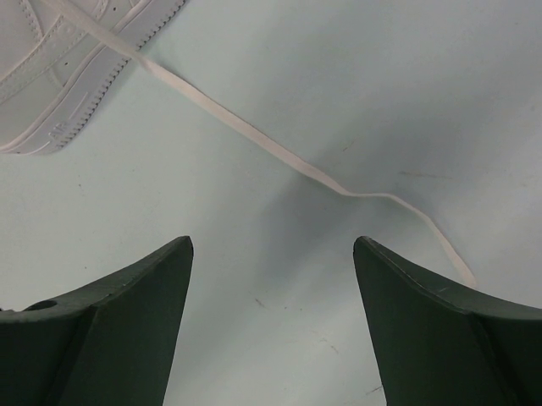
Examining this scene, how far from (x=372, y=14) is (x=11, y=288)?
13.79 inches

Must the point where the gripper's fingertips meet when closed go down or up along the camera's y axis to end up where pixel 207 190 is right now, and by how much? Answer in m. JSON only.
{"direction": "up", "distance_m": 0.027}

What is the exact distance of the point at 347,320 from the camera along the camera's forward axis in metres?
0.237

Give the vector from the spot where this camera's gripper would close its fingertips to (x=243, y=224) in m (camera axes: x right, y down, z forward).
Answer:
(-0.021, -0.003, 0.090)

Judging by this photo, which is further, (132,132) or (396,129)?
(132,132)

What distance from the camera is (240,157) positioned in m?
0.233

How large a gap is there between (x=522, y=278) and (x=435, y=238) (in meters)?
0.062

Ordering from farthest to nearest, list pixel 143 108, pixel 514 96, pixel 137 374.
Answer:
1. pixel 143 108
2. pixel 514 96
3. pixel 137 374

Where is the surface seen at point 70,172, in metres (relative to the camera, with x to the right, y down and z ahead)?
(-0.158, -0.025, 0.254)

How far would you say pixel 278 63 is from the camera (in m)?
0.221

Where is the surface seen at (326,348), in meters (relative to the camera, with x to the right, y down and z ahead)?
(0.038, 0.105, 0.243)

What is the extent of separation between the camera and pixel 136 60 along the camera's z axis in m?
0.231

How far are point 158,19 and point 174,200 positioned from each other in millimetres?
123

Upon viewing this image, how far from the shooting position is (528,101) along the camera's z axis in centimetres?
20.2

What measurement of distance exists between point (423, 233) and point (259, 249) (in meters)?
0.113

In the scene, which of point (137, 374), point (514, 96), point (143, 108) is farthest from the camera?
point (143, 108)

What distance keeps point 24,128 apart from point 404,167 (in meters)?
0.245

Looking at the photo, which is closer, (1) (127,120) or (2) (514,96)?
(2) (514,96)

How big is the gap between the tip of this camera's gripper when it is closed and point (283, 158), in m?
0.093

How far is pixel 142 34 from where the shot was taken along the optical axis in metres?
0.219

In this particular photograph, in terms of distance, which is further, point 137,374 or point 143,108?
point 143,108

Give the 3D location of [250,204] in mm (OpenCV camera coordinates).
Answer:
(-17, -1, 236)

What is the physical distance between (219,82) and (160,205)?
9.9 centimetres

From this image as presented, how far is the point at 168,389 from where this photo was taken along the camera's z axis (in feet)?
0.877

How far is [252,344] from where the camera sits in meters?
0.251

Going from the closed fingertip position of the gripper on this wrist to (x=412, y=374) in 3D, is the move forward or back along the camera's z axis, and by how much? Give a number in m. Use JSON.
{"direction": "back", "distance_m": 0.061}

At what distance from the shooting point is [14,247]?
10.66 inches
